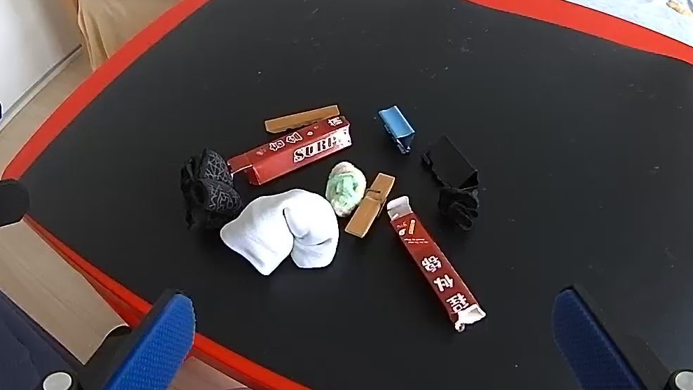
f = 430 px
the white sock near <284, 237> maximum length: 6.9 centimeters.
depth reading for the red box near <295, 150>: 30.6 centimeters.
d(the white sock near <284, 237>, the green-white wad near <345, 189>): 5.7 centimeters.
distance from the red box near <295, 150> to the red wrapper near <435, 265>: 13.1 centimeters.
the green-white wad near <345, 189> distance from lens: 27.7 centimeters.
